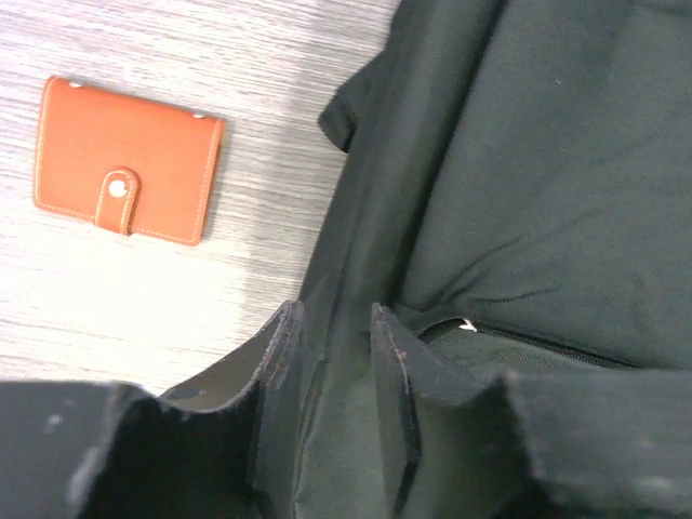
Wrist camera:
Along the approach vector, what's the offset from the TCP to the orange wallet, in centimetres? No need to be exact. Format: JSON
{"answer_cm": 13}
What left-right shift would put the TCP in line with the orange wallet, in centimetres? No need to be exact. Format: JSON Count right as positive.
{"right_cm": -13}
